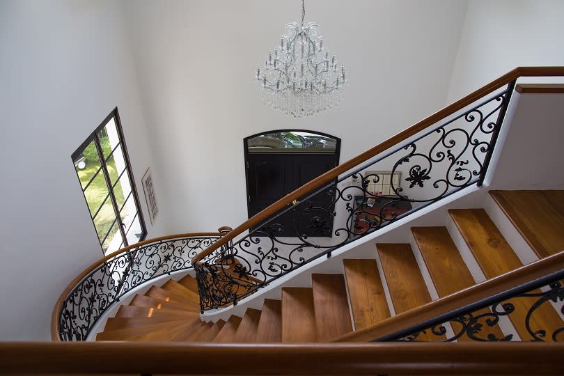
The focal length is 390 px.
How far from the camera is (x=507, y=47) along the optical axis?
203 inches

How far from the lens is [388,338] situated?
1.76 m

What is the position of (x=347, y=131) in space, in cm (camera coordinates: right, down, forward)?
(119, -102, 713)

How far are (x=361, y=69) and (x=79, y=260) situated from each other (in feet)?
16.5

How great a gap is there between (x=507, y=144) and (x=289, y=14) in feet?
14.1

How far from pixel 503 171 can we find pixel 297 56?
106 inches

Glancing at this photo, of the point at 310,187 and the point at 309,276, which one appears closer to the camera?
the point at 310,187

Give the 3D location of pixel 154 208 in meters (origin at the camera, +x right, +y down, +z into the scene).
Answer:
(-2.40, 0.39, 7.37)

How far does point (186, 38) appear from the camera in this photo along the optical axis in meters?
6.32

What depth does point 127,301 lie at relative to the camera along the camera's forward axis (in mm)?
5605

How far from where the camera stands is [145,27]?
20.5ft

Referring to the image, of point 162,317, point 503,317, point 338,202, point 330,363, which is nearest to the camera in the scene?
point 330,363

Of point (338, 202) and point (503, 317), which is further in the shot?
point (338, 202)

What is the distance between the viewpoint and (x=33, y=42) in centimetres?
372

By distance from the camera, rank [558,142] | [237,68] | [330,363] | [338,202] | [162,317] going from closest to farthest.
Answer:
[330,363]
[558,142]
[162,317]
[237,68]
[338,202]

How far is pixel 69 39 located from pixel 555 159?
4.84 metres

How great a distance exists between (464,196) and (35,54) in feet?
13.4

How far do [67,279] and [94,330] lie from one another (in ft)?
2.78

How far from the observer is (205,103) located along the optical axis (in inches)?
271

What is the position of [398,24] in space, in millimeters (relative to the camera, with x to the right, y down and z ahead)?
(1841, -2588, 6199)

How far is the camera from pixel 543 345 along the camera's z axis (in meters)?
0.93

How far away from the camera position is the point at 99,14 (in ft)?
16.8

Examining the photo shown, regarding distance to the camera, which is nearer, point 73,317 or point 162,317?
point 73,317
